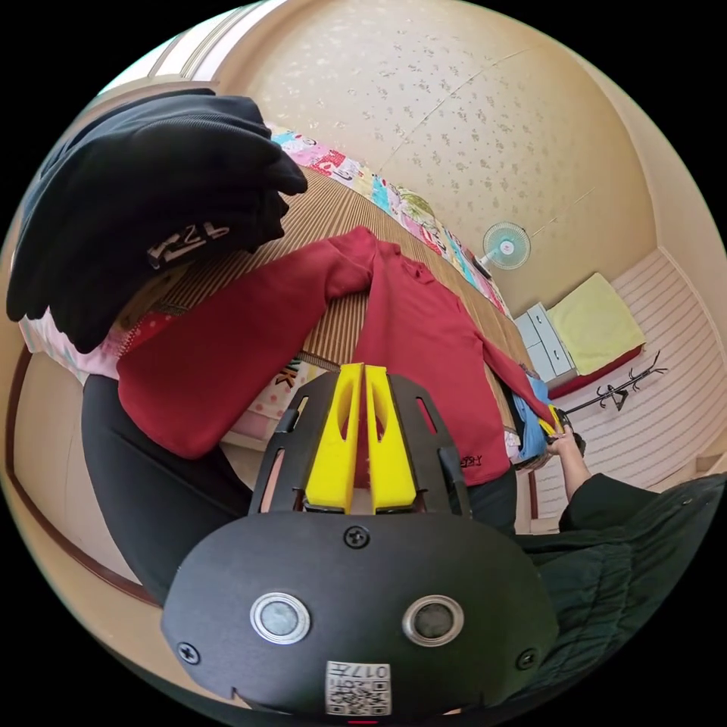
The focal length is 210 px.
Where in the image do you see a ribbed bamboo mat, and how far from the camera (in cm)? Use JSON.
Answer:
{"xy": [332, 219], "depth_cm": 58.5}

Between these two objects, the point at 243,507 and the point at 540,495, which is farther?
the point at 540,495

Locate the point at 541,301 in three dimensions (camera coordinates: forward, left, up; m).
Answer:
(2.250, -2.402, 0.977)

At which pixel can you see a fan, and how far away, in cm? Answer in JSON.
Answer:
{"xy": [505, 245], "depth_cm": 147.5}

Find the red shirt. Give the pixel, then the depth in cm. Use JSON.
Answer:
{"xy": [413, 332], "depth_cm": 52.6}

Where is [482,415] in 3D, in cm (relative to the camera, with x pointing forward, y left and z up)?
(56.3, -33.8, -12.6)

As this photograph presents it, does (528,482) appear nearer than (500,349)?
No

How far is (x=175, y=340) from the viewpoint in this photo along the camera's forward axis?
199mm

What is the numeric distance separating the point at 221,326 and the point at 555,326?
3309 millimetres

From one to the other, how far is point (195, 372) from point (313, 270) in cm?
26.2

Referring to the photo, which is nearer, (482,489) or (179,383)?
(179,383)

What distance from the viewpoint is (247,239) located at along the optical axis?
0.776 ft

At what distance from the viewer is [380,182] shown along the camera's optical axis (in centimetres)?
128.6

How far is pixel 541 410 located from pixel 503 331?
659 mm

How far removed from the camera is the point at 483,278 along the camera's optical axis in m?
1.612

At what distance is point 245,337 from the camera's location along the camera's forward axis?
25.5 cm

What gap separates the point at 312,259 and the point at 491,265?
2.374 metres

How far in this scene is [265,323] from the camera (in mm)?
277

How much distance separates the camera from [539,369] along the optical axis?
6.868 feet

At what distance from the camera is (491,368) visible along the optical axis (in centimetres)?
76.9
